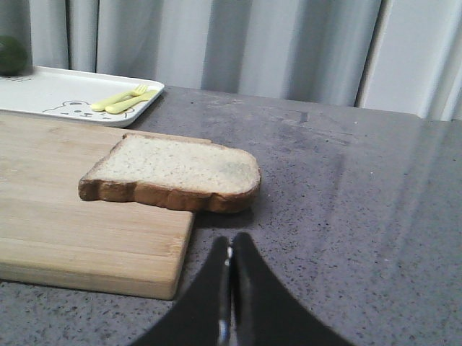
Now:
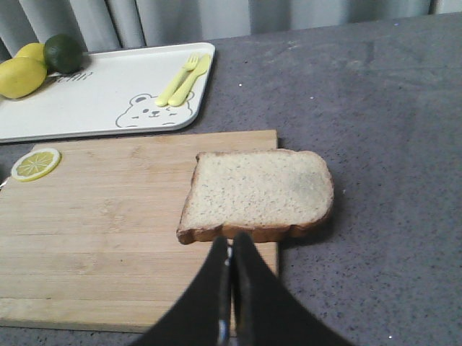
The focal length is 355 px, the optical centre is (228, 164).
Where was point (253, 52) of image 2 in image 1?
[199, 99]
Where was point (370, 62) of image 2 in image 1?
[303, 123]
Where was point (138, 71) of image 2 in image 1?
[82, 87]
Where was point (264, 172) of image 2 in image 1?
[192, 156]
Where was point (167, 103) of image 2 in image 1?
[104, 109]
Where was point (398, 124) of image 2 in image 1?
[324, 161]
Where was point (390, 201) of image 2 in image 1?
[312, 208]
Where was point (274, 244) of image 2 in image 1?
[190, 214]
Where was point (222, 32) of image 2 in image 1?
[174, 82]
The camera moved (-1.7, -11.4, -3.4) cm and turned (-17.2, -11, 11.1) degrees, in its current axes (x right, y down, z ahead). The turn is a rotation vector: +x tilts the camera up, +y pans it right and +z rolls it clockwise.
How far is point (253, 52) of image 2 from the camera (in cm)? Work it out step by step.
In image 1: (199, 99)
Lens distortion: small
Without the rotation = (199, 99) rotated by (17.2, 11, -11.1) degrees = (244, -20)
Parallax in y = -20 - 52 = -72 px
Pixels from centre = -20 - 164 = -184 px
Depth = (focal length · move down - pixels from centre · move ahead) / parallax = (355 · (-11.4) - (-184) · (-3.4)) / (-72) = (-4047 - 625.6) / (-72) = -4672.6 / (-72) = 64.9 cm
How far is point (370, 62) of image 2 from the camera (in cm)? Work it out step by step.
In image 1: (303, 123)
Lens distortion: small
Without the rotation = (303, 123) rotated by (17.2, 11, -11.1) degrees = (367, -23)
Parallax in y = -23 - 62 = -85 px
Pixels from centre = -23 - 164 = -187 px
Depth = (focal length · move down - pixels from centre · move ahead) / parallax = (355 · (-11.4) - (-187) · (-3.4)) / (-85) = (-4047 - 635.8) / (-85) = -4682.8 / (-85) = 55.1 cm
